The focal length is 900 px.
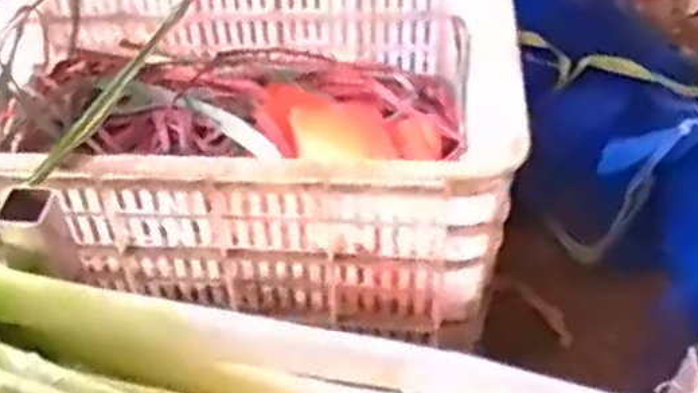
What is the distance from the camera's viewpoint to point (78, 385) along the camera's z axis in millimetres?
366

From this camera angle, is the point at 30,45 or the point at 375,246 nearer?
the point at 375,246

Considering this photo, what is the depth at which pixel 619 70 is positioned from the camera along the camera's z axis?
1039 millimetres

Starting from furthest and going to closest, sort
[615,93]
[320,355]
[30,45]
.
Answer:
[615,93], [30,45], [320,355]

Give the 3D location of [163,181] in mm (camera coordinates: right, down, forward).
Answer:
(-133, -11, 636)

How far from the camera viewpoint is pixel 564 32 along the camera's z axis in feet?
3.616

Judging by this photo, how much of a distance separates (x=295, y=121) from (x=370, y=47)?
11.4cm

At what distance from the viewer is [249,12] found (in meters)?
0.917

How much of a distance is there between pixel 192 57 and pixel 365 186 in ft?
1.216

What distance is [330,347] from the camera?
0.438 m

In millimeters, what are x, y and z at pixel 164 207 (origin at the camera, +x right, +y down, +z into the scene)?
(-139, 9, 666)

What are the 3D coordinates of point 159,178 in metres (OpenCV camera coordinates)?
(-0.136, -0.013, 0.633)

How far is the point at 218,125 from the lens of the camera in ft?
2.912

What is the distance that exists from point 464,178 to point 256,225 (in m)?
0.161

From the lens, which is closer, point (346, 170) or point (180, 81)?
point (346, 170)

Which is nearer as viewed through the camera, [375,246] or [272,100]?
[375,246]

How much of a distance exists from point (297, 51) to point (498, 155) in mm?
376

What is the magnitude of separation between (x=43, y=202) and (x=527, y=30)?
75.0 cm

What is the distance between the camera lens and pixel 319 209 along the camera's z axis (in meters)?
0.658

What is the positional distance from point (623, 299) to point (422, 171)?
36.5cm

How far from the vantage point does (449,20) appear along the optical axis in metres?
0.904

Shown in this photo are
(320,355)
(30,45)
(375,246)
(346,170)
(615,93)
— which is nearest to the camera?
(320,355)

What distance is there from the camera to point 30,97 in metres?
0.911
